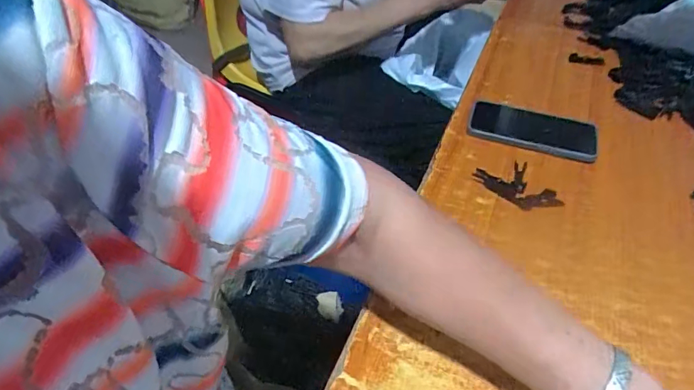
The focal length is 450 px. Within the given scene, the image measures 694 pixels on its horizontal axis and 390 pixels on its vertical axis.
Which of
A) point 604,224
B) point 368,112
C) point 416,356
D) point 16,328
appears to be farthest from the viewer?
point 368,112

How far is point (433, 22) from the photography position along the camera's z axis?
1.028 metres

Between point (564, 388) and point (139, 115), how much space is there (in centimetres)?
29.0

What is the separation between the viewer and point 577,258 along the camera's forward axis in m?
0.475

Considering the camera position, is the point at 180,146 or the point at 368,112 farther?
the point at 368,112

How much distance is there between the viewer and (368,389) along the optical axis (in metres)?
0.367

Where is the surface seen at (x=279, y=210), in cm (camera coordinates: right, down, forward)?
(-3.7, 0.9, 24.4)

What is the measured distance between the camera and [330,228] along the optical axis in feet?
0.896

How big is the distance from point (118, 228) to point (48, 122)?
57 millimetres

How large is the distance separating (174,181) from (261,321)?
2.760ft

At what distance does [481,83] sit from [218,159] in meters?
0.648

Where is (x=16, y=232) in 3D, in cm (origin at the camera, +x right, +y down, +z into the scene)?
(-12.4, 1.4, 16.7)

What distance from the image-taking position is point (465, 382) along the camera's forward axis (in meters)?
0.374

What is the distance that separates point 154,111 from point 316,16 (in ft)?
2.091

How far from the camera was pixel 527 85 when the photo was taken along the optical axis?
81.4cm

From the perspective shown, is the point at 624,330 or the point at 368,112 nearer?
the point at 624,330

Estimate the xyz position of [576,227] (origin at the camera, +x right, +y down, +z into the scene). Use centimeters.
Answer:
(26.0, 3.7, 50.6)

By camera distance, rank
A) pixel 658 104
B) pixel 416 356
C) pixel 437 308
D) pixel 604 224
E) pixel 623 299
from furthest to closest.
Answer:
pixel 658 104, pixel 604 224, pixel 623 299, pixel 416 356, pixel 437 308

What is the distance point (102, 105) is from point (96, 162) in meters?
0.024

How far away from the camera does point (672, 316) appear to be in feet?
1.444

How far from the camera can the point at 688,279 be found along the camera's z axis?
0.481m

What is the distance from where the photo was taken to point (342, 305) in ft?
3.354

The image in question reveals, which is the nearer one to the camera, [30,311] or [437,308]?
[30,311]
